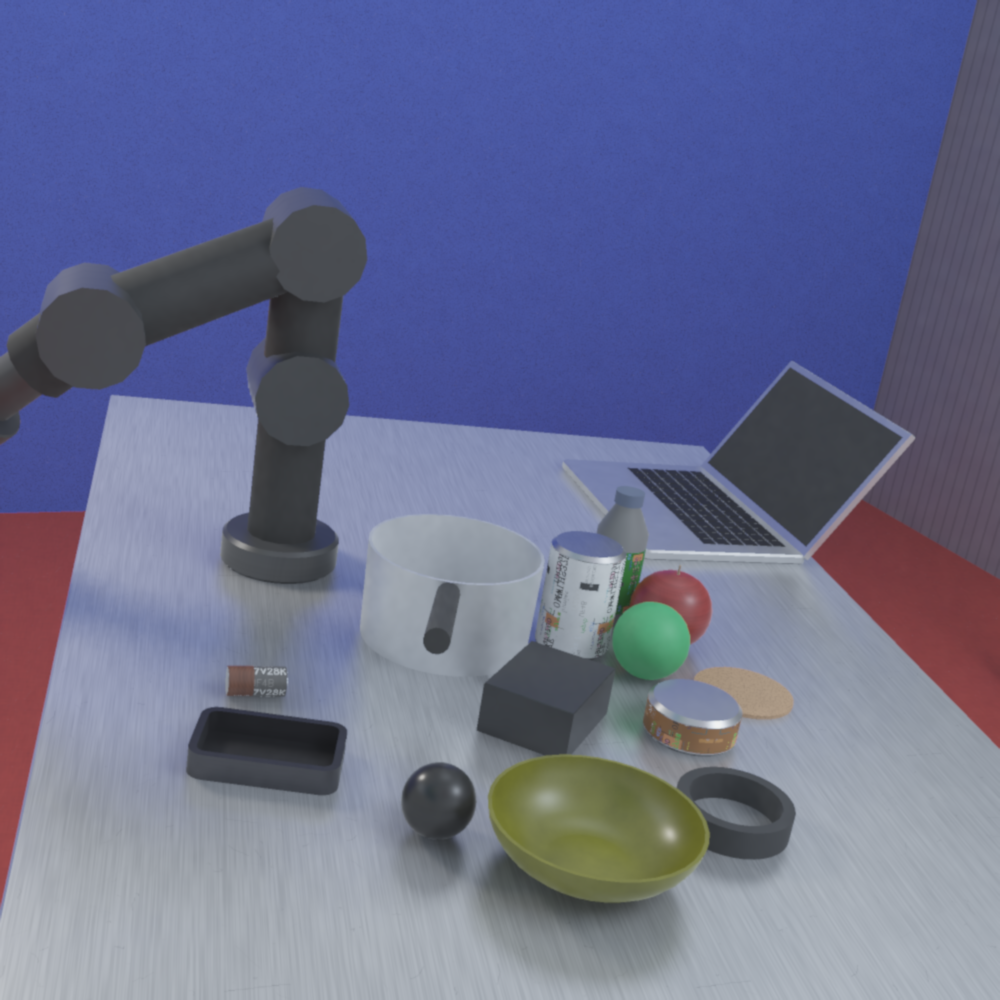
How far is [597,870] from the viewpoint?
103.6cm

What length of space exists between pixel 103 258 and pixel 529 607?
2.333 m

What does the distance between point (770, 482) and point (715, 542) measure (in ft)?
0.597

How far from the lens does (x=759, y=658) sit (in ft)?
4.722

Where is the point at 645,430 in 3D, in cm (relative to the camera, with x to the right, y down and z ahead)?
(43.7, -20.9, 420.7)

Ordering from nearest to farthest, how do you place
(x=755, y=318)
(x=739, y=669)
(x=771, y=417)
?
(x=739, y=669) → (x=771, y=417) → (x=755, y=318)

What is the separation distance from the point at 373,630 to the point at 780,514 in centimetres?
67.7

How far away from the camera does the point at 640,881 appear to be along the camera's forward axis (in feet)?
3.152

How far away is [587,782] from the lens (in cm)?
110.7

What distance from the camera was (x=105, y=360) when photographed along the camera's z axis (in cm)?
124.2

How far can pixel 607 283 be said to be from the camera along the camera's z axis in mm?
3959

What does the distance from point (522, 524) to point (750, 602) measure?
0.295 m

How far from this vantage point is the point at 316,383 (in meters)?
1.371

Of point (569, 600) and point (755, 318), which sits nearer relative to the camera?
point (569, 600)

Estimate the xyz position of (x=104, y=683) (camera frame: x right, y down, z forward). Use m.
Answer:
(-0.336, 0.156, 1.191)

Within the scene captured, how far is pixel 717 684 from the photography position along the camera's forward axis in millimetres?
1359

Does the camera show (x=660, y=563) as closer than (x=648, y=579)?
No

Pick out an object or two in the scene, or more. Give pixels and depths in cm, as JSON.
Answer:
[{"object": "can", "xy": [692, 717], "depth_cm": 121.9}]
